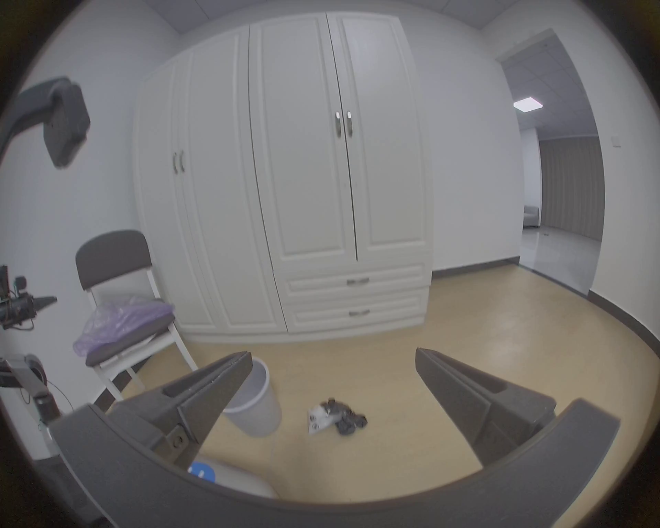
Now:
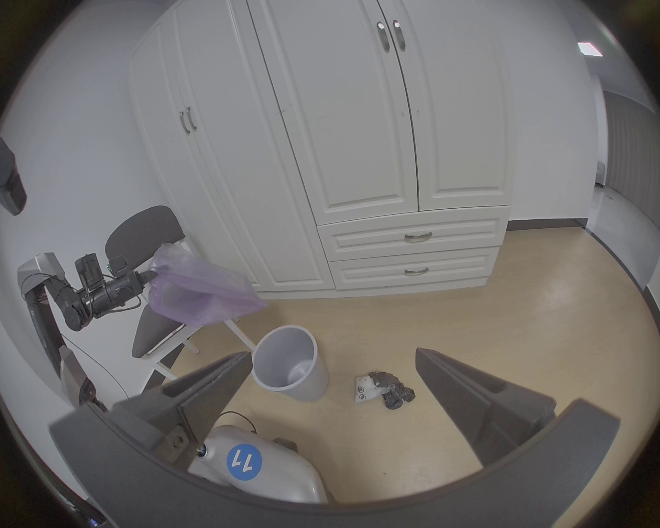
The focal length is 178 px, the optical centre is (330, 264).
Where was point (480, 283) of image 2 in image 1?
[419, 320]
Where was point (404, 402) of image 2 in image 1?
[357, 428]
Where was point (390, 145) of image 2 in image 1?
[335, 209]
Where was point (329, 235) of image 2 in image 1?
[283, 280]
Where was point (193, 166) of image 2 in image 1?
[173, 203]
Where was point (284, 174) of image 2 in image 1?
[250, 225]
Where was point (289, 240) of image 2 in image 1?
[247, 282]
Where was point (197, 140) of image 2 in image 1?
[183, 181]
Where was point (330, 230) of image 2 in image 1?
[284, 275]
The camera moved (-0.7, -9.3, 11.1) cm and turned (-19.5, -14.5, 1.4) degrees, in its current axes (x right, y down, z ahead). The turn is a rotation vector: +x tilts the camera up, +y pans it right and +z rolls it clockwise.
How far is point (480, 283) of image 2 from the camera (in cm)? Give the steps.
Same point in image 1: (419, 320)
Lens distortion: too large to triangulate
Depth ≈ 74.8 cm
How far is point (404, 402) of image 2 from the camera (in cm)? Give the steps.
Same point in image 1: (357, 428)
Lens distortion: too large to triangulate
Depth ≈ 49.3 cm
